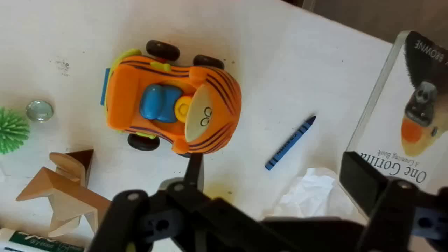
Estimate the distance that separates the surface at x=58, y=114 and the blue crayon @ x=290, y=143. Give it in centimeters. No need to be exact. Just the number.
24

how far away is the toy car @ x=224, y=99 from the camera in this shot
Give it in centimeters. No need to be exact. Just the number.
21

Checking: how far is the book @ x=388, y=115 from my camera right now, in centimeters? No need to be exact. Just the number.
33

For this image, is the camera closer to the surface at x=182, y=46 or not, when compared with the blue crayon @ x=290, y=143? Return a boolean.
true

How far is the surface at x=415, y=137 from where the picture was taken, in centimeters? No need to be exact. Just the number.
36

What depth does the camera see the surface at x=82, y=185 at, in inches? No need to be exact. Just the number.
8

